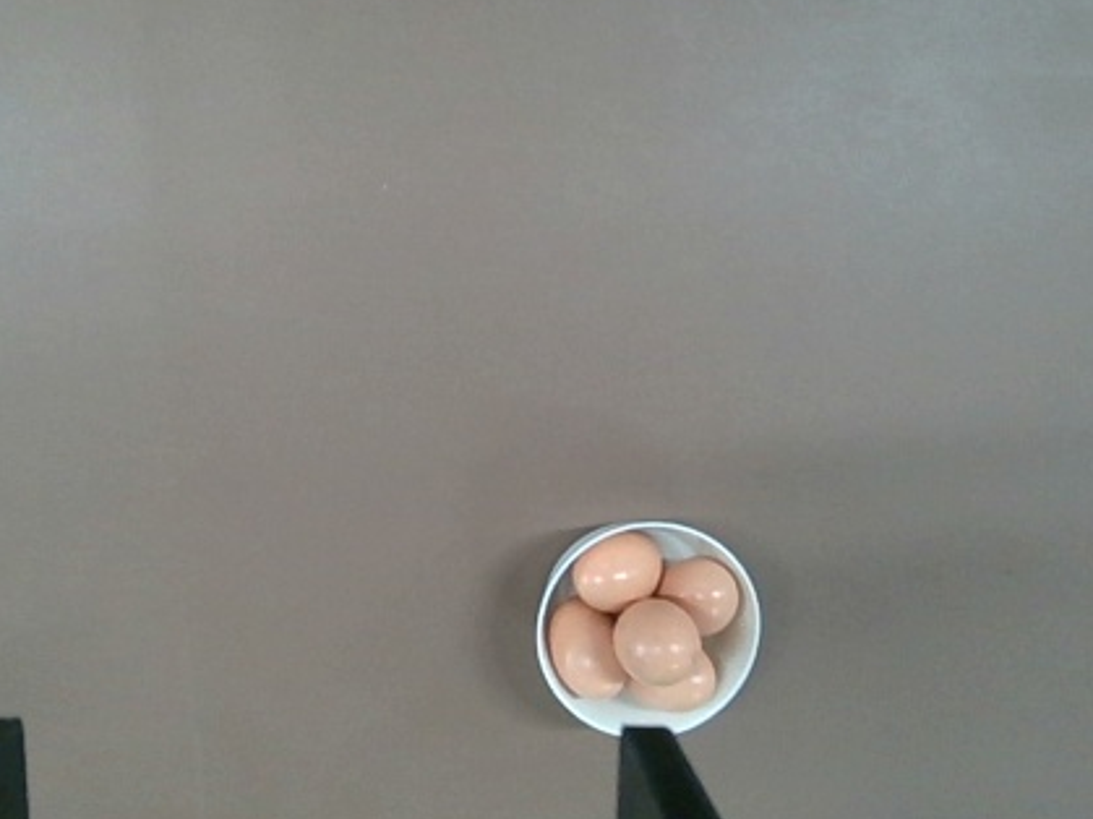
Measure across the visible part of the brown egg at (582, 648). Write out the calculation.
Actual span: about 5.1 cm
Opposite edges: (571, 601), (595, 697)
Span in pixels = sqrt((595 - 571)^2 + (697 - 601)^2) = 99 px
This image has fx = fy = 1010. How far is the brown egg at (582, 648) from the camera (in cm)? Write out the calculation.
Depth = focal length * actual span / span in pixels = 1010 * 5.1 / 99 = 52.0 cm
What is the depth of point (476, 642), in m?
0.57
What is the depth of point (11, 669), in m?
0.57
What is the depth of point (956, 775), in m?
0.59
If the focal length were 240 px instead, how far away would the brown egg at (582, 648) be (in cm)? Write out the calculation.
Depth = focal length * actual span / span in pixels = 240 * 5.1 / 99 = 12.4 cm
